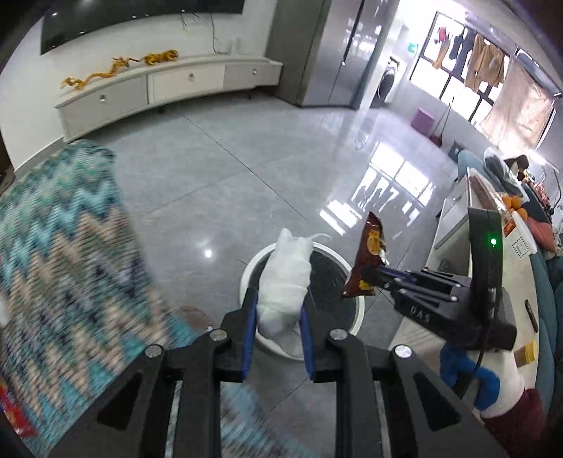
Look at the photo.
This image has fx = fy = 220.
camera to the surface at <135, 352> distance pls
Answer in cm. 11.2 cm
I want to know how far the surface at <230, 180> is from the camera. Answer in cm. 93.6 cm
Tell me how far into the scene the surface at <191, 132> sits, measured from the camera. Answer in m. 1.127 m
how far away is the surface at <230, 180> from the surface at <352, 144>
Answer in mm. 1039 mm
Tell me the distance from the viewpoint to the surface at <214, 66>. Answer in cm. 115.1 cm
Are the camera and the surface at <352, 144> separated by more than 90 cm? Yes
